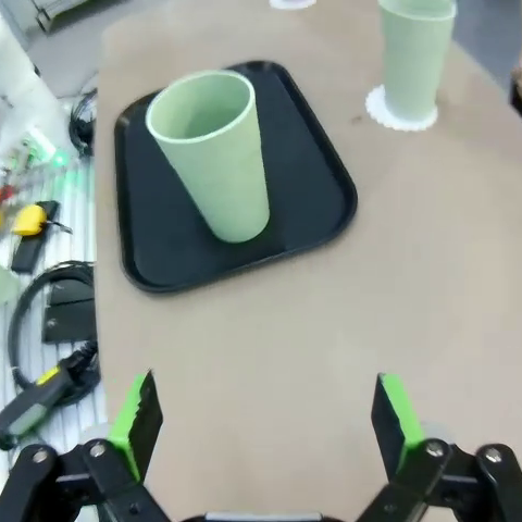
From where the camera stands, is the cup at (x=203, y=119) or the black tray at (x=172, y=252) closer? Closer: the cup
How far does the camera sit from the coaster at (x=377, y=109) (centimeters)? About 47.1 centimeters from the camera.
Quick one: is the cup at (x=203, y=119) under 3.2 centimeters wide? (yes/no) no
